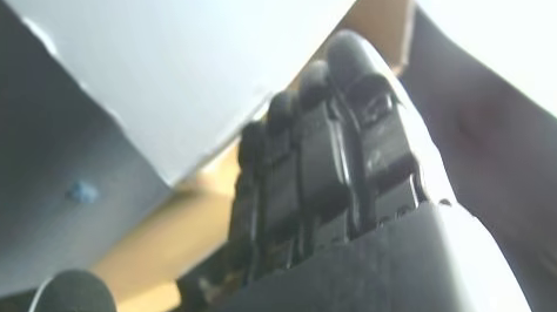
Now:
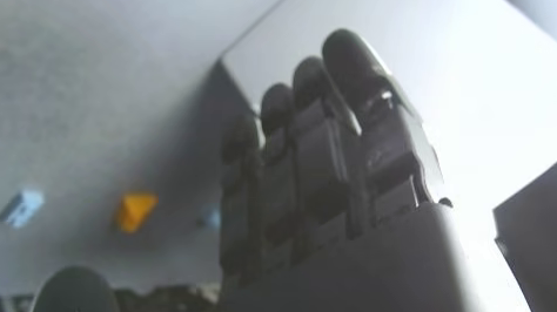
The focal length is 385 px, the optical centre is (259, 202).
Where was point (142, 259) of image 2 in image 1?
[10, 256]
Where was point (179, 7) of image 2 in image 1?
out of view
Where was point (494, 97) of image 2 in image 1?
out of view
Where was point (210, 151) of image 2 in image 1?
[34, 107]
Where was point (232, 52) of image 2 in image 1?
out of view
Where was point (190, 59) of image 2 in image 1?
out of view
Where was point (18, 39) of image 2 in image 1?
out of view
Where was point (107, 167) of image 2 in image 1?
out of view
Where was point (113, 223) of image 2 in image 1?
out of view
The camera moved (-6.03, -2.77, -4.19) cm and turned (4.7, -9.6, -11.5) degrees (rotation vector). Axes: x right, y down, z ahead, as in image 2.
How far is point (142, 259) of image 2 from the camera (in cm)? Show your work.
Same point in image 1: (10, 256)
Lens distortion: small
Without the rotation = (10, 256) rotated by (-4.7, 9.6, 11.5) degrees = (83, 241)
Disparity in x = 83 − 142 = -59 px
Pixels from centre = 83 − 259 = -176 px
Depth = (focal length × move right − pixels from centre × move ahead) / disparity = (385 × (-6.03) − (-176) × (-4.19)) / (-59) = (-2321.55 − 737.44) / (-59) = -3058.99 / (-59) = 51.8 cm
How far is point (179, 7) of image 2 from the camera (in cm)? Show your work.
Same point in image 1: out of view, so can't triangulate
Estimated depth ≈ 22.8 cm
